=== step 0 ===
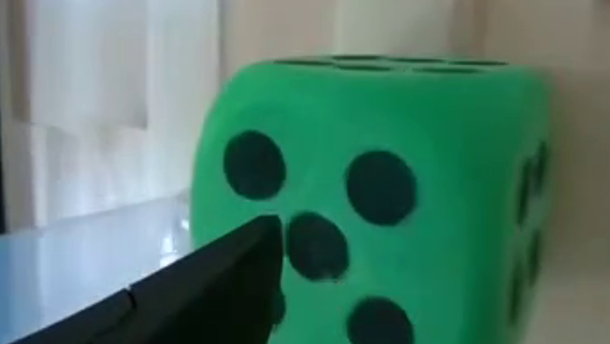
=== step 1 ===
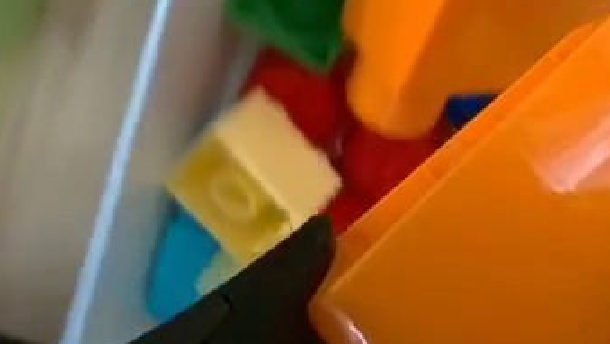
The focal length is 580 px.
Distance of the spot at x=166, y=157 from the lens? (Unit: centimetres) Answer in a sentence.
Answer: The distance between the lens and the spot at x=166, y=157 is 15.6 cm.
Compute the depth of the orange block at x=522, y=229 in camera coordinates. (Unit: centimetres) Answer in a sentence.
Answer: The distance between the lens and the orange block at x=522, y=229 is 7.4 cm.
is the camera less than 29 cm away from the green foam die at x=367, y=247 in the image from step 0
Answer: Yes.
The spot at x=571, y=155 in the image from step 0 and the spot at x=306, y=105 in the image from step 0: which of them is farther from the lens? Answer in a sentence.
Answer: Between the spot at x=571, y=155 in the image from step 0 and the spot at x=306, y=105 in the image from step 0, the greater distance from the camera belongs to the spot at x=571, y=155 in the image from step 0.
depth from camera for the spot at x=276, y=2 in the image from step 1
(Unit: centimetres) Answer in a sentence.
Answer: The spot at x=276, y=2 in the image from step 1 has a depth from the camera of 15.0 cm.
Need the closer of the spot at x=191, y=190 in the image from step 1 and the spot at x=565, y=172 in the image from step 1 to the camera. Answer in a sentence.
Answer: From the camera's viewpoint, the closer of the spot at x=191, y=190 in the image from step 1 and the spot at x=565, y=172 in the image from step 1 is the spot at x=565, y=172 in the image from step 1.
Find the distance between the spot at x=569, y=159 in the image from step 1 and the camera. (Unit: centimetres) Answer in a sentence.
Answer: The spot at x=569, y=159 in the image from step 1 sits 7.2 cm from the camera.
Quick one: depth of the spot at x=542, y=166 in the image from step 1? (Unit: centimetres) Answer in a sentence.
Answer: In camera coordinates, the spot at x=542, y=166 in the image from step 1 has a depth of 7.2 cm.
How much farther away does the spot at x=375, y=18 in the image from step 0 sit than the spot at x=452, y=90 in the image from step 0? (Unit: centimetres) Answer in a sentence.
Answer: The spot at x=375, y=18 in the image from step 0 is farther from the camera than the spot at x=452, y=90 in the image from step 0 by 7.9 cm.
